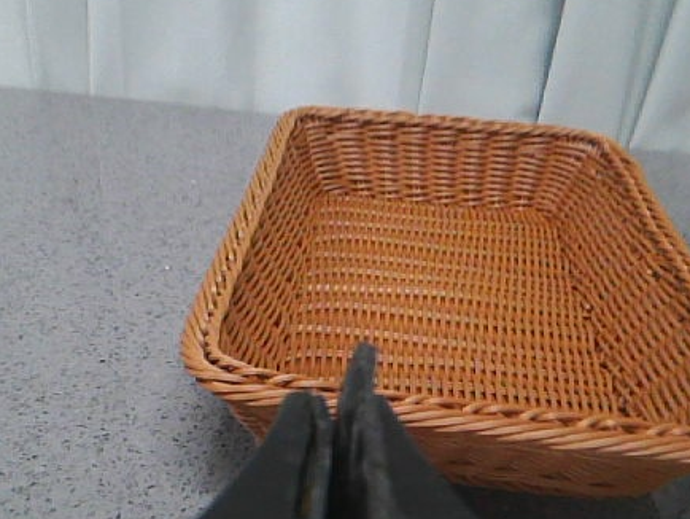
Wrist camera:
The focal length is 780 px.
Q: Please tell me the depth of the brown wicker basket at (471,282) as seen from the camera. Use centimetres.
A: About 48 cm.
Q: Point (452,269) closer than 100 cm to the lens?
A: Yes.
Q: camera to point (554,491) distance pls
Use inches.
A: Approximately 13 in.
